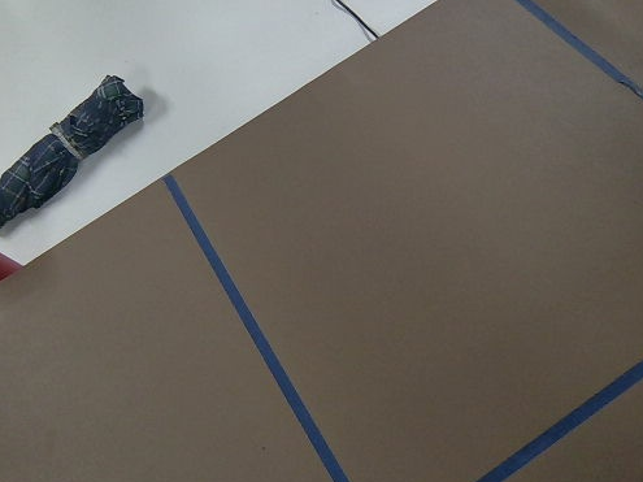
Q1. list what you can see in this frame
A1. A dark bundled item that looks like a folded umbrella, a brown sheet or board, blue tape strips, a white surface, a thin dark cable and a bit of something red.

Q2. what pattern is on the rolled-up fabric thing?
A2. It has a dark plaid pattern with thin lighter lines.

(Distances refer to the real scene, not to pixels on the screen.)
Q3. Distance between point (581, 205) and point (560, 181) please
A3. About 2.9 centimeters

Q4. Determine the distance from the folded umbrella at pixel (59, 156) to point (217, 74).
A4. About 22.3 centimeters

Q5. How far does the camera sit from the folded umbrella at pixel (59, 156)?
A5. About 75.3 centimeters

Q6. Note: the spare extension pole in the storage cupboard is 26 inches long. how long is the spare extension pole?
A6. The spare extension pole is 26 inches long, per the note.

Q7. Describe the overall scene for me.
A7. A flat brown surface marked with strips of blue tape fills most of the view, with a white surface along the upper left. A bundled dark plaid item held by a band lies on the white area, and a thin dark cable shows near the top. A bit of something red pokes in at the left edge.

